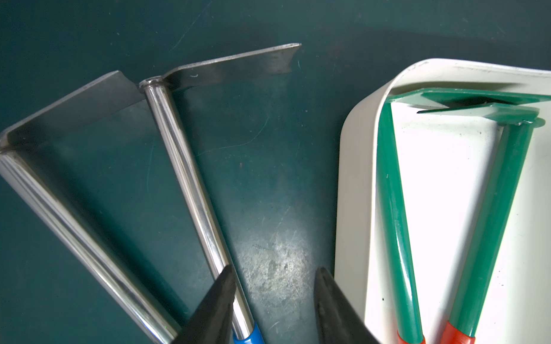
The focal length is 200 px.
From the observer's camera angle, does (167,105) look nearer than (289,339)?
Yes

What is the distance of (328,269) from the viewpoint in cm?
22.4

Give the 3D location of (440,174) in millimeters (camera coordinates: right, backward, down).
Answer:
(187, -227, 3)

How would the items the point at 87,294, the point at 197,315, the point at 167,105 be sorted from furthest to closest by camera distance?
the point at 87,294 > the point at 167,105 > the point at 197,315

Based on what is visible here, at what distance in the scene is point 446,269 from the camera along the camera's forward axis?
23.6 centimetres

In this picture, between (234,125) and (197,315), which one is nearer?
(197,315)

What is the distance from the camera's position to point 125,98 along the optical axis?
173 millimetres

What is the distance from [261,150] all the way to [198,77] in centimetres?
8.5

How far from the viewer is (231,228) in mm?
209

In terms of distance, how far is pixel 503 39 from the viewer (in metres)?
0.230

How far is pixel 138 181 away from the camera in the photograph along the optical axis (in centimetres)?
19.6

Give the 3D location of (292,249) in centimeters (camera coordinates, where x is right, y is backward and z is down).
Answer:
(1.8, -21.7, 7.8)

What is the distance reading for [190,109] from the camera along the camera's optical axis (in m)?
0.197

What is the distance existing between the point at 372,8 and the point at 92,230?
0.342 meters

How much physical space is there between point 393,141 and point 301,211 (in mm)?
109

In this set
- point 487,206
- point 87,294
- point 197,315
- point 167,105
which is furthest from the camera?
point 487,206

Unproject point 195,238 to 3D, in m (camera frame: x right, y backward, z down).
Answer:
(-0.081, -0.205, 0.063)

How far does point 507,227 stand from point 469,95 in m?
0.187

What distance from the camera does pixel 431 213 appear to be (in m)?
0.229

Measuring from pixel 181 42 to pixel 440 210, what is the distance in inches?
12.74

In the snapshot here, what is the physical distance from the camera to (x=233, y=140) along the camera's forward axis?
203mm

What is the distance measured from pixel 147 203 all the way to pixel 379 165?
0.741ft

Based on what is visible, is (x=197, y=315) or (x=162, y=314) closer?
(x=197, y=315)
